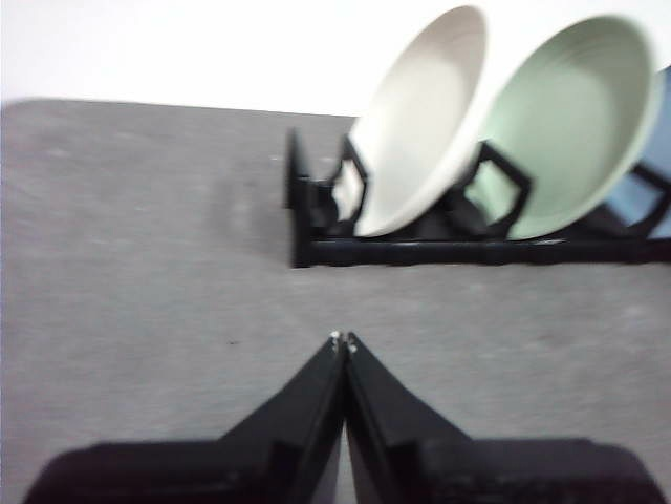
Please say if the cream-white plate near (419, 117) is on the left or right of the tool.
right

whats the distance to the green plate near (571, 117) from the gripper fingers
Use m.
roughly 0.38 m

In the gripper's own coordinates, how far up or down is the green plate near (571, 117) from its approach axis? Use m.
up by 0.04 m

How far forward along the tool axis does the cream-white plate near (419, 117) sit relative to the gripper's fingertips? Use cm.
roughly 31 cm

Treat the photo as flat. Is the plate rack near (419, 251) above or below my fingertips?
above

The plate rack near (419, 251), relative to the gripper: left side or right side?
right

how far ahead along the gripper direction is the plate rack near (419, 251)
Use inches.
roughly 10 in

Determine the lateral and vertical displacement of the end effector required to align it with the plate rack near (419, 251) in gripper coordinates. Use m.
right by 0.06 m, down by 0.07 m

